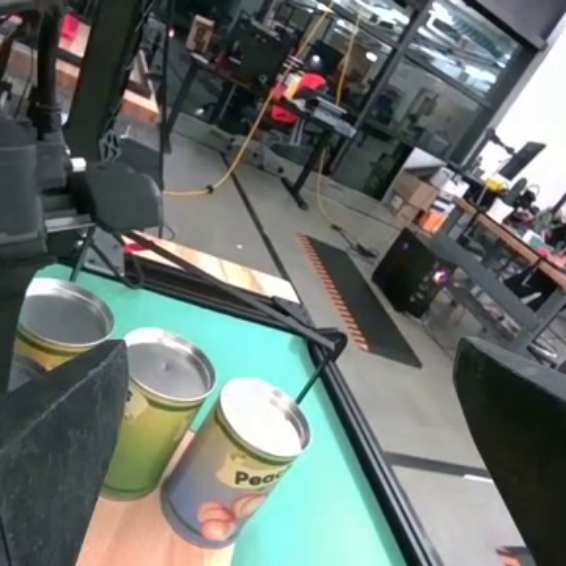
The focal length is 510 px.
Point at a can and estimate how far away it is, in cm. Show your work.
Pixel: (253, 434)
Edges: (194, 440), (271, 488)
Size in pixels = sqrt((271 - 194)^2 + (488 - 440)^2) = 91 px
Physical size ≈ 6.0 cm
Distance = focal length * physical size / size in pixels = 510 * 6.0 / 91 = 33.6 cm
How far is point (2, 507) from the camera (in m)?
0.06
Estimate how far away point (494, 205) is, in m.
3.61
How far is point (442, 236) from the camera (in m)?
3.77
